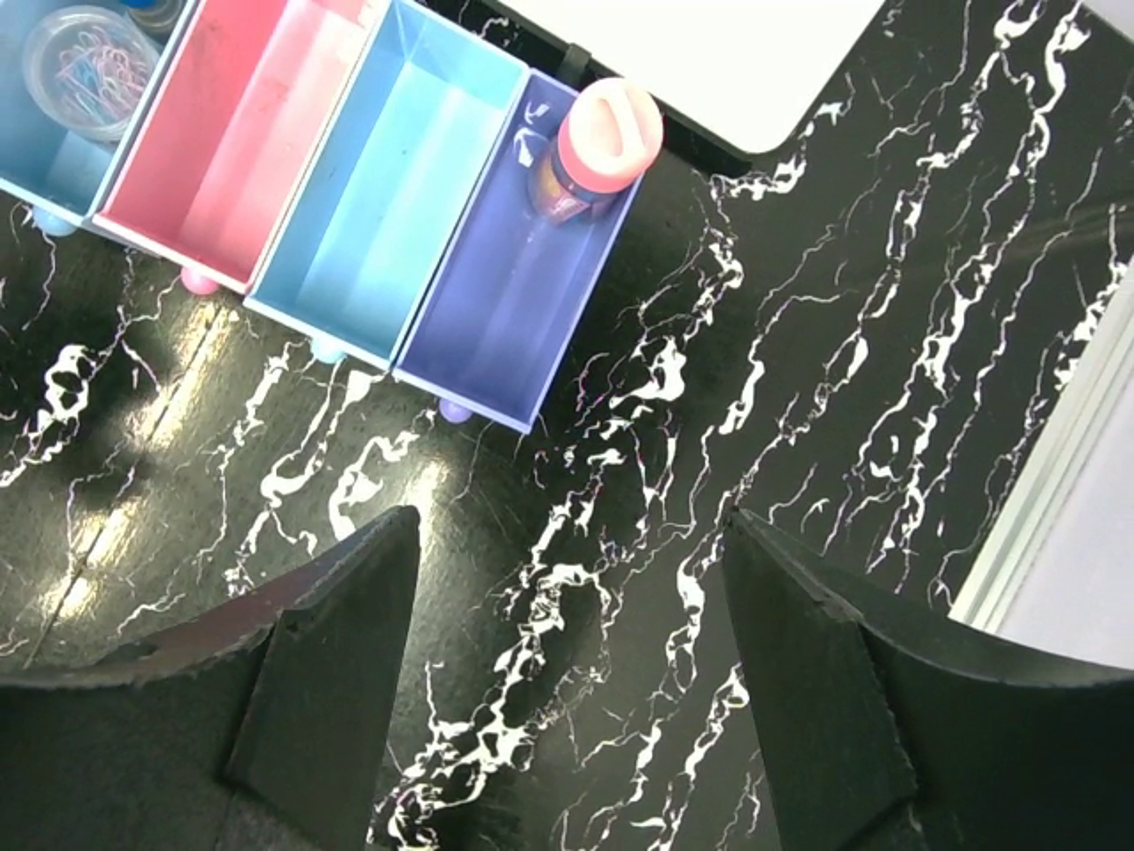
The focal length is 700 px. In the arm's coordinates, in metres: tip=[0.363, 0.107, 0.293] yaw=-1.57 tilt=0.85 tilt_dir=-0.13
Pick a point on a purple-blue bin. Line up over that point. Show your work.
Purple-blue bin: at (489, 335)
Going straight down, the gripper lands at: (503, 450)
Offset right in the image ≈ -0.008 m
Offset up in the image ≈ 0.069 m
Image right, in the arm's axes = (cos(yaw), sin(yaw)) = (cos(-1.57), sin(-1.57)) = (0.001, -1.000)
Image up, in the arm's axes = (-sin(yaw), cos(yaw)) = (1.000, 0.001)
Move = offset right × image right + offset up × image up = -0.008 × (0.001, -1.000) + 0.069 × (1.000, 0.001) = (0.069, 0.008) m
Goal = tip + move = (0.363, 0.107) + (0.069, 0.008) = (0.432, 0.115) m
Distance to move = √(0.069² + 0.008²) = 0.069 m
Lined up already (within 0.02 m)? 0.069 ≥ 0.02, so no
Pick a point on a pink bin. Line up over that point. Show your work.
Pink bin: at (254, 87)
Going straight down, the gripper lands at: (503, 450)
Offset right in the image ≈ -0.139 m
Offset up in the image ≈ 0.207 m
Image right, in the arm's axes = (cos(yaw), sin(yaw)) = (cos(-1.57), sin(-1.57)) = (0.001, -1.000)
Image up, in the arm's axes = (-sin(yaw), cos(yaw)) = (1.000, 0.001)
Move = offset right × image right + offset up × image up = -0.139 × (0.001, -1.000) + 0.207 × (1.000, 0.001) = (0.207, 0.139) m
Goal = tip + move = (0.363, 0.107) + (0.207, 0.139) = (0.570, 0.246) m
Distance to move = √(0.207² + 0.139²) = 0.249 m
Lined up already (within 0.02 m)? 0.249 ≥ 0.02, so no
